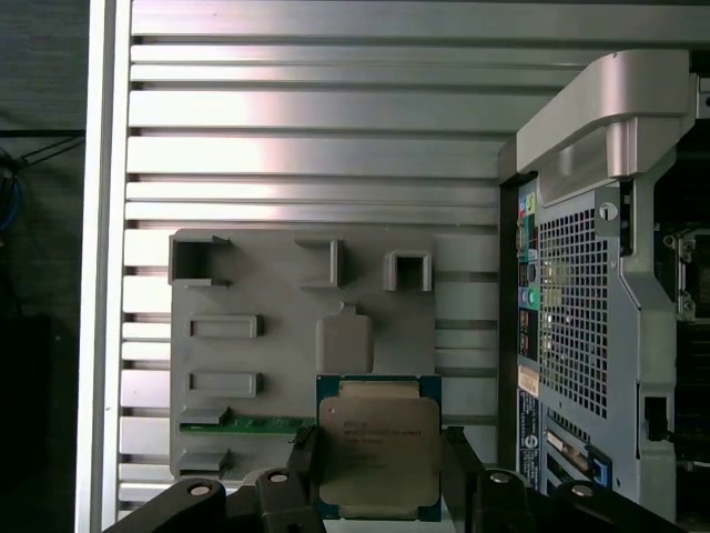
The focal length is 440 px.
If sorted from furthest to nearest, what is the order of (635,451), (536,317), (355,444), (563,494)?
(536,317), (635,451), (355,444), (563,494)

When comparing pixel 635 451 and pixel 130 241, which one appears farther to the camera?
pixel 130 241

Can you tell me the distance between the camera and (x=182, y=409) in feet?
1.183

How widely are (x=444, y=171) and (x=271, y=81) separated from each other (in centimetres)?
16.6

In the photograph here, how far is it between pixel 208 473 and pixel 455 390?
20.8 cm

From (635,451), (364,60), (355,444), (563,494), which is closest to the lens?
(563,494)

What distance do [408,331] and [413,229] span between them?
0.085 meters

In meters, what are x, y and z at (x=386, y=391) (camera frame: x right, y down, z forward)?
(0.012, 0.044, 0.162)

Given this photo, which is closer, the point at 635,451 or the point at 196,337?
the point at 635,451

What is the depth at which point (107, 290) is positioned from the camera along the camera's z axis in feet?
1.241

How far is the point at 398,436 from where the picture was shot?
15.4cm

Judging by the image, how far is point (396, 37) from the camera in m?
0.373

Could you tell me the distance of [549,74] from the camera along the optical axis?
37.0 centimetres

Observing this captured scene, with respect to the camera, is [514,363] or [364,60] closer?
[514,363]

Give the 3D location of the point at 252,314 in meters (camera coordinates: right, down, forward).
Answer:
(-0.083, 0.036, 0.363)

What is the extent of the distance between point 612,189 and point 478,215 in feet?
0.519

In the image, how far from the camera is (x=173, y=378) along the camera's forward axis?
1.192 ft

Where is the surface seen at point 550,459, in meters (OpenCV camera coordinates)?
(0.149, 0.142, 0.329)

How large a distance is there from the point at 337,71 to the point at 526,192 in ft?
0.610

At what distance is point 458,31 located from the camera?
1.220 ft

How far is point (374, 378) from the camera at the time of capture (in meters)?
0.176

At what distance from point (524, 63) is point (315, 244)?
23.5 centimetres

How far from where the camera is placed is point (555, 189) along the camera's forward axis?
289mm
